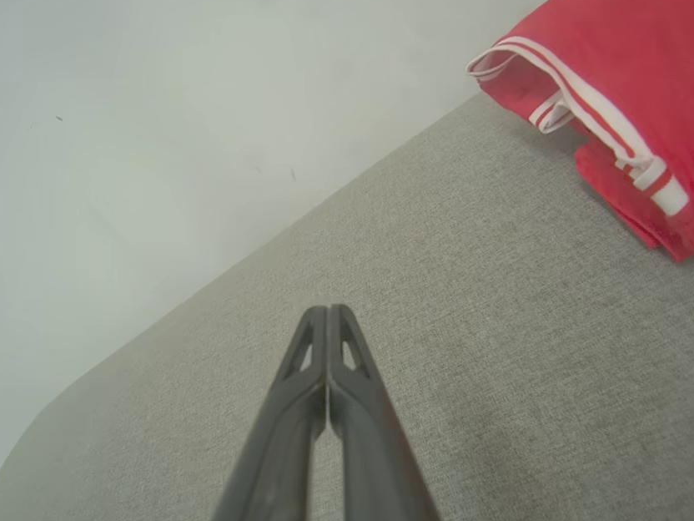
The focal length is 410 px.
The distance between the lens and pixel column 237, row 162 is 57.0 centimeters.
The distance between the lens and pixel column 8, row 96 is 51.3 centimeters.
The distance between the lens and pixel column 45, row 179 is 56.7 centimeters.
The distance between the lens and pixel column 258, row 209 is 60.6 centimeters.
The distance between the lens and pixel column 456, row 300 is 21.5 centimeters.
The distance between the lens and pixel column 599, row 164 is 19.9 centimeters.
